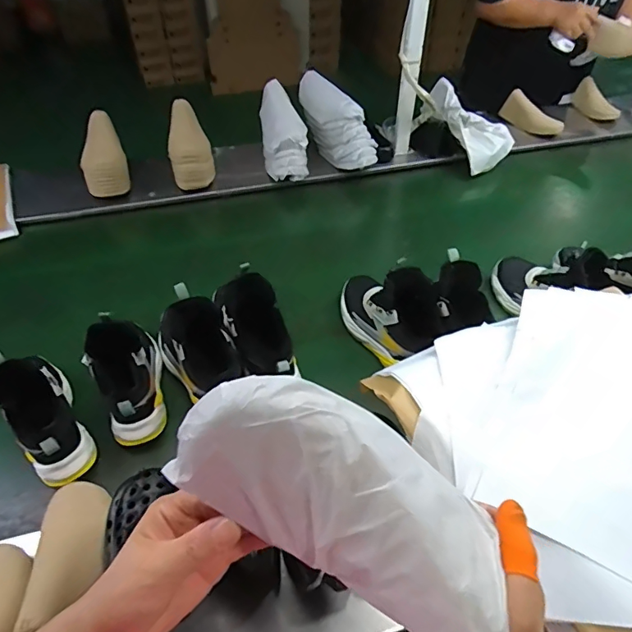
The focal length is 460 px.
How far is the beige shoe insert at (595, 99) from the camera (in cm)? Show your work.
Edges: (583, 79), (616, 119)
Actual size ≈ 17.2 cm
Size in pixels = √((616 − 583)² + (119 − 79)²) = 52 px
Depth = focal length × actual size ÷ size in pixels = 460 × 17.2 ÷ 52 = 152.2 cm
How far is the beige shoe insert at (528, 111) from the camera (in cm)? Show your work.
Edges: (508, 96), (558, 134)
Actual size ≈ 19.0 cm
Size in pixels = √((558 − 508)² + (134 − 96)²) = 63 px
Depth = focal length × actual size ÷ size in pixels = 460 × 19.0 ÷ 63 = 138.7 cm
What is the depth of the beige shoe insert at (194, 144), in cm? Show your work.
Edges: (178, 98), (198, 190)
Actual size ≈ 24.5 cm
Size in pixels = √((198 − 178)² + (190 − 98)²) = 94 px
Depth = focal length × actual size ÷ size in pixels = 460 × 24.5 ÷ 94 = 119.9 cm
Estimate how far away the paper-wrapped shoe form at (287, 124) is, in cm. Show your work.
Edges: (274, 78), (284, 180)
Actual size ≈ 26.6 cm
Size in pixels = √((284 − 274)² + (180 − 78)²) = 102 px
Depth = focal length × actual size ÷ size in pixels = 460 × 26.6 ÷ 102 = 120.0 cm
